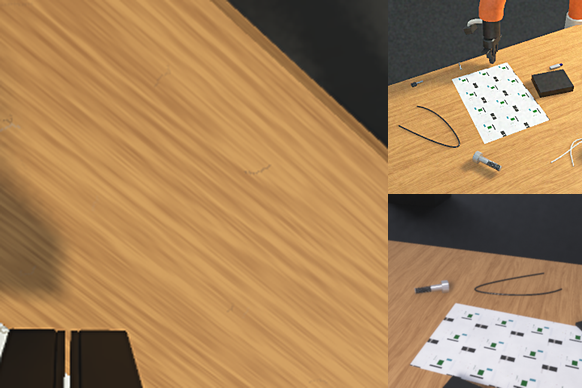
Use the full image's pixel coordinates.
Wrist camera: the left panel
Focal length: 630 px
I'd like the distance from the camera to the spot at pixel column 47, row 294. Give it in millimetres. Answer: 131 millimetres
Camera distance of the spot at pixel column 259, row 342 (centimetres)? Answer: 14.2 centimetres
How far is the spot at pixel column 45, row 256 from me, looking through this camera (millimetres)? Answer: 128 millimetres
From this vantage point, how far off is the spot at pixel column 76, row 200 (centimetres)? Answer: 12.4 centimetres
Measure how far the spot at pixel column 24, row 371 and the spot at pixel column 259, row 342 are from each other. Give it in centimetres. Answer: 5.6 centimetres
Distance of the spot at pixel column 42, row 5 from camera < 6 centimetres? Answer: nope
